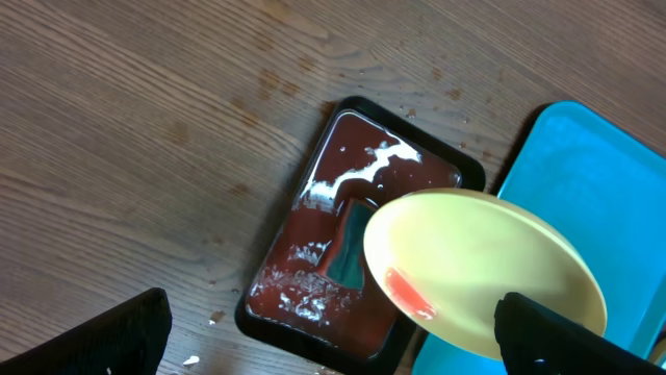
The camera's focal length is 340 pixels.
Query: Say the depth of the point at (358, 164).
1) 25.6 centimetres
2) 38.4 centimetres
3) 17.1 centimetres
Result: 2
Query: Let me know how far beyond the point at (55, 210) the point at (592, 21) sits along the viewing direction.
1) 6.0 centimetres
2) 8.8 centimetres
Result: 2
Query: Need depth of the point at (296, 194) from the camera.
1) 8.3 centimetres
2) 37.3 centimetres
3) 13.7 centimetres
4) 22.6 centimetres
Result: 2
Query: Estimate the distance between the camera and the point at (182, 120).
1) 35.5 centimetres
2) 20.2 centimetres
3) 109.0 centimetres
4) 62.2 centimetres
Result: 1
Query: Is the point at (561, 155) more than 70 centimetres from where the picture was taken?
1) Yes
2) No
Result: 2
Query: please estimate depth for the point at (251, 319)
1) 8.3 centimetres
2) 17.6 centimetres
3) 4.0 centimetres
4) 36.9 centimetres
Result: 4
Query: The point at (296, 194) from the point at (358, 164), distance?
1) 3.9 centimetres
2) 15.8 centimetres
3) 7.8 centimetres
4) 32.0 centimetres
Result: 3
